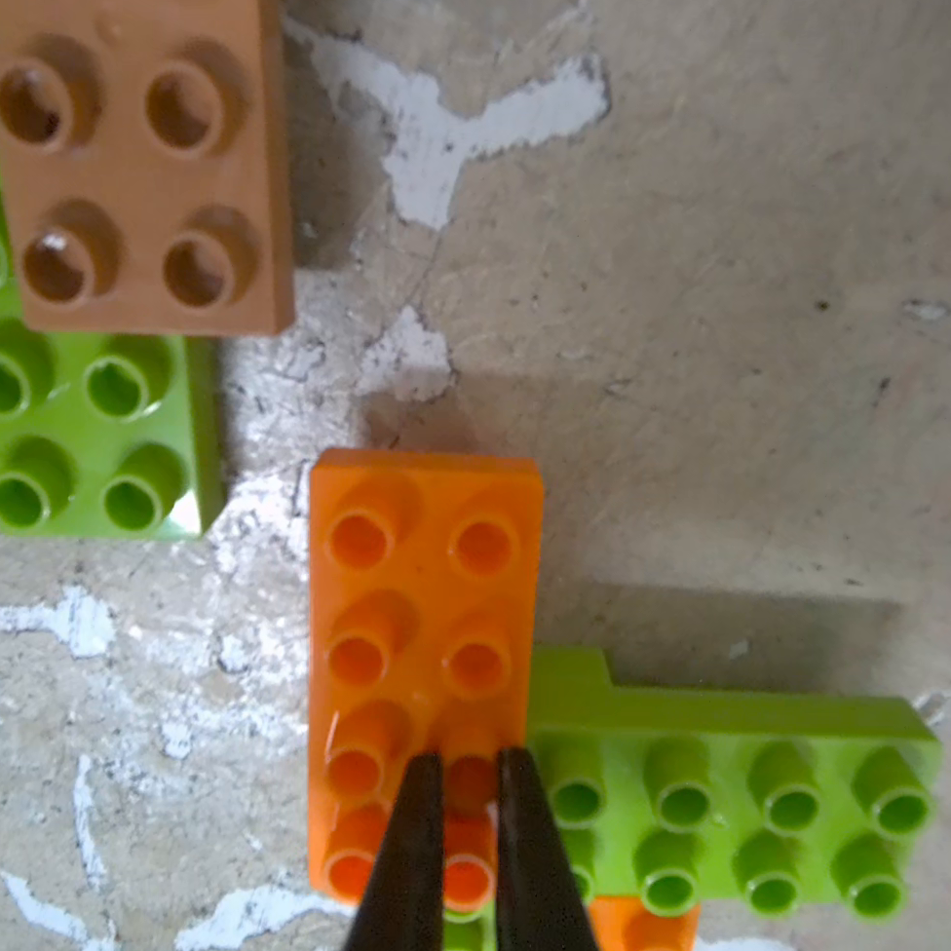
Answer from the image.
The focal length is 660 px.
Query: aim check on the orange studded plastic brick at <419, 562>, tolerance 0.7 in
Result: No.
